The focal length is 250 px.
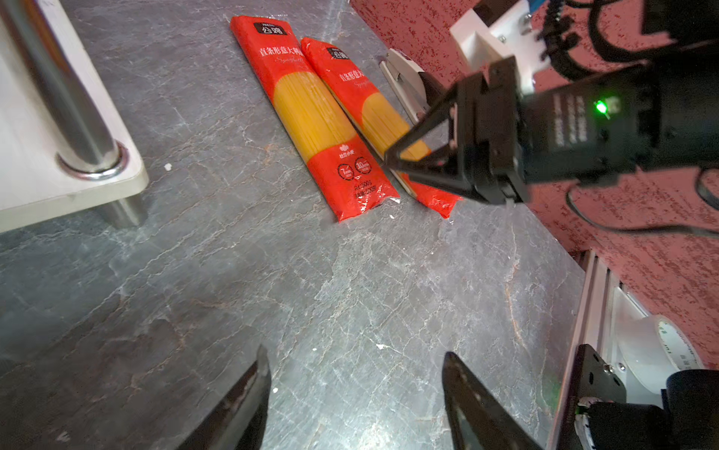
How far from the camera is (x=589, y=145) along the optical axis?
0.453 ft

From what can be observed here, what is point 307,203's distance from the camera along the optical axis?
0.891 feet

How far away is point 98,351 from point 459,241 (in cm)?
35.7

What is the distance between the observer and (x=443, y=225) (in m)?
0.342

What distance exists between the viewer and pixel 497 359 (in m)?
0.280

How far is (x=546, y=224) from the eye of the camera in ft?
1.670

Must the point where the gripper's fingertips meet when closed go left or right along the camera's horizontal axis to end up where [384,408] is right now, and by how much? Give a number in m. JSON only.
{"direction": "right", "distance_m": 0.024}

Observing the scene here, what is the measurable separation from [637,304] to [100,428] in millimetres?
728

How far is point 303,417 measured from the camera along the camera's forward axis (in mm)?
187

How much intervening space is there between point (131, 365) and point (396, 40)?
0.648 m

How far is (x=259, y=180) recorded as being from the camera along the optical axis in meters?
0.260

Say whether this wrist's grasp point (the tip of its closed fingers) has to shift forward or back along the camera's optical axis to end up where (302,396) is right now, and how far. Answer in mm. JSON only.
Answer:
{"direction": "forward", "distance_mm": 99}

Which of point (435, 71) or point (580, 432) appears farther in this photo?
point (435, 71)

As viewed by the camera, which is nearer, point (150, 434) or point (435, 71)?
point (150, 434)

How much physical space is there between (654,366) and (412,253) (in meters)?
0.367

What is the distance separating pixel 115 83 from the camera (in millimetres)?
242

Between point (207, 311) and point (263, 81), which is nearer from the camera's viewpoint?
point (207, 311)

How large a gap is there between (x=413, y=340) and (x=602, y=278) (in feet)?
1.417

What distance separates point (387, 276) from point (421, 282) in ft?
0.144

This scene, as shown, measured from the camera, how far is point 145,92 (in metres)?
0.250

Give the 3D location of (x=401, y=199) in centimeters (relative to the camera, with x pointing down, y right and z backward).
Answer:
(-3.0, 5.9, -33.4)

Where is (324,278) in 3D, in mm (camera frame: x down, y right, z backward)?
(49, -31, -241)

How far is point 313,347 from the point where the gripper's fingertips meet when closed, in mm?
130

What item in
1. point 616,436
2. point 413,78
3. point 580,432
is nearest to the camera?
point 616,436

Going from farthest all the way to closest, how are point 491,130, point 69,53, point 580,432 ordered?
1. point 580,432
2. point 69,53
3. point 491,130

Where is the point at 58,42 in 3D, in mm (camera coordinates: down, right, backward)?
(-68, -120, -101)

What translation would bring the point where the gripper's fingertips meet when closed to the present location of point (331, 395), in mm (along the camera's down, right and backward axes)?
(77, -20, -107)
